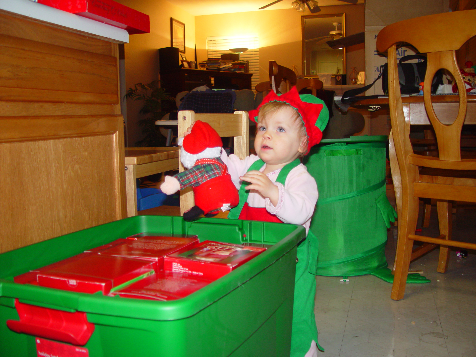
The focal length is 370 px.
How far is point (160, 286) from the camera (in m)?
0.56
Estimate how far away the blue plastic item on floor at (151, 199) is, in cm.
184.6
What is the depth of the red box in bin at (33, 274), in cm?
61.1
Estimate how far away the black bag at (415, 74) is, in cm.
170.5
